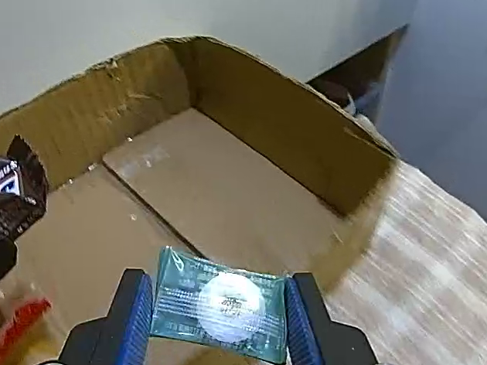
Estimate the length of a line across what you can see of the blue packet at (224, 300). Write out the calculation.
Physical span: about 2.2 cm
Edge pixels: (214, 346), (232, 268)
Span in the image = sqrt((232 - 214)^2 + (346 - 268)^2) = 80 px
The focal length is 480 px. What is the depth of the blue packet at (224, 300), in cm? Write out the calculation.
Distance from the camera = focal length * physical span / span in the image = 480 * 2.2 / 80 = 13.2 cm
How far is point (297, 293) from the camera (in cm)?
11.4
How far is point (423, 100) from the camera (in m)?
0.718
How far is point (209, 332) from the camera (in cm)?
12.1
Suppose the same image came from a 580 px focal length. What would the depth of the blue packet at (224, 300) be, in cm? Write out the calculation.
Distance from the camera = focal length * physical span / span in the image = 580 * 2.2 / 80 = 15.9 cm
